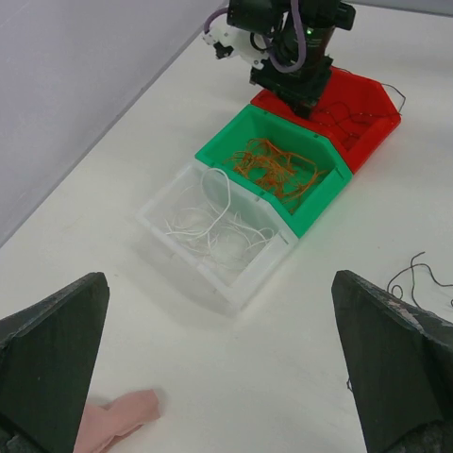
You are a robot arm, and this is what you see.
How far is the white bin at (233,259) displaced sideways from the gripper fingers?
right: 1.6 cm
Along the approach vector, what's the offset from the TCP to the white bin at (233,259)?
24.0 cm
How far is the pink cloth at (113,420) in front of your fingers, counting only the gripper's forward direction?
3.7 cm
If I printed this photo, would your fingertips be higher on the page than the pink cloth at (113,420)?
yes
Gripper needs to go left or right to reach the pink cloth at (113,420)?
left
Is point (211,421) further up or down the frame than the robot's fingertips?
down
